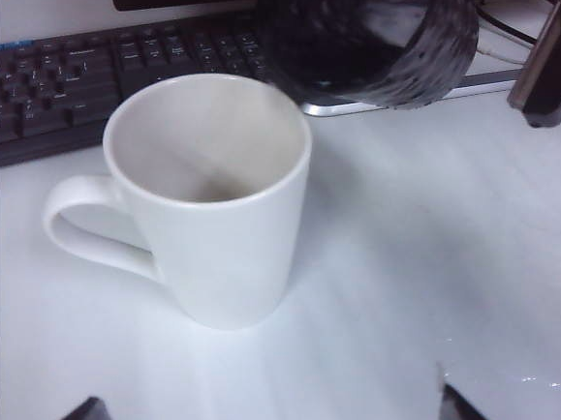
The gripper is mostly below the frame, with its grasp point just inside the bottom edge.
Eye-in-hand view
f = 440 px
How far must the arm move sideways so the gripper is aligned with the keyboard at (63, 82) (centimeters)?
Answer:
18.9 centimeters left.
Give the along-axis distance from the fingertip plane to the keyboard at (63, 82). In centimeters, please.
Answer:
29.3 centimeters.
